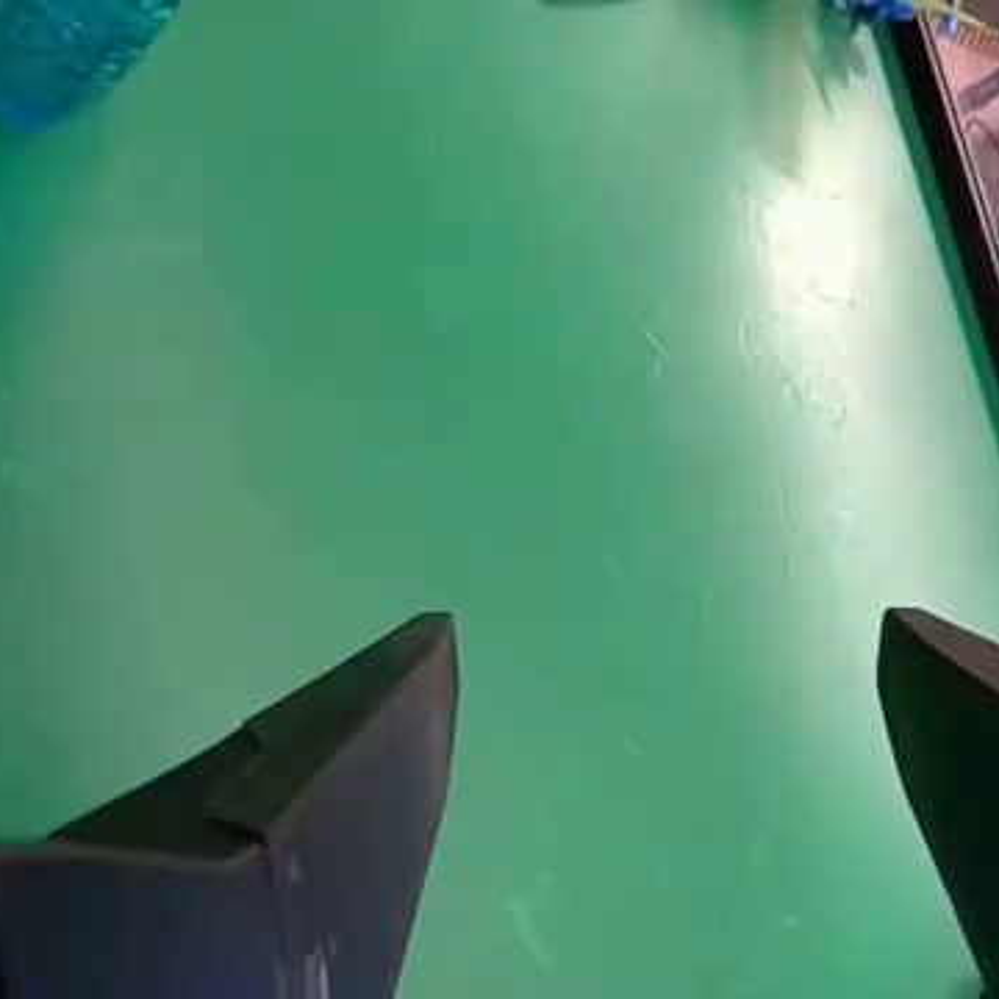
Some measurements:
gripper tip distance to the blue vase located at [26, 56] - 7 in
